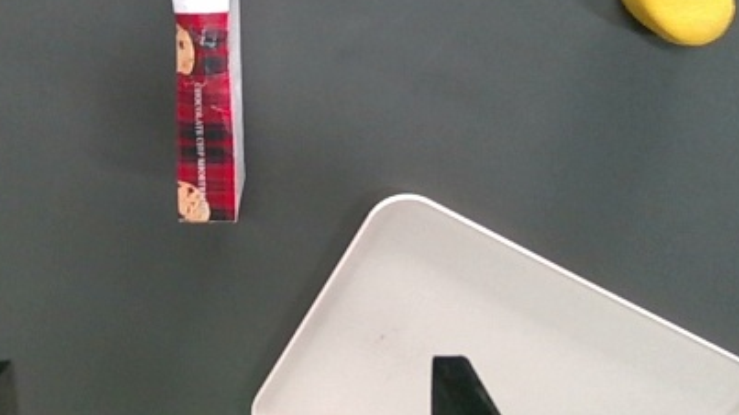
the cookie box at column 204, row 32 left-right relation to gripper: Left.
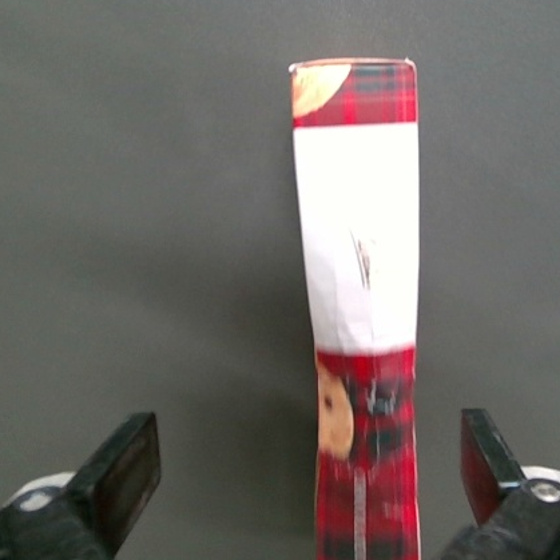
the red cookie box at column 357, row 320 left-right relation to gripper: Right.
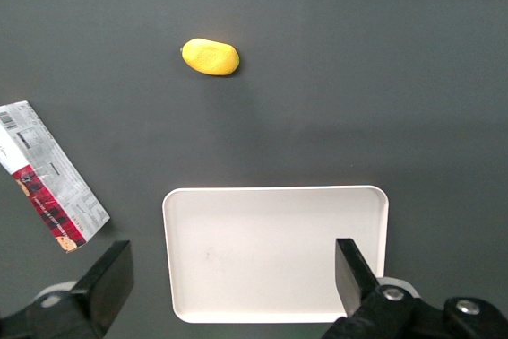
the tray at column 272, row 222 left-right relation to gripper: Right.
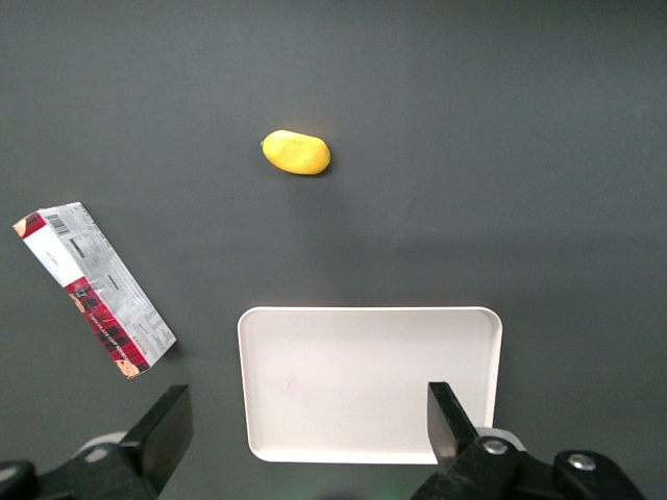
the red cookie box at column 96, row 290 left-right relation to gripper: Left.
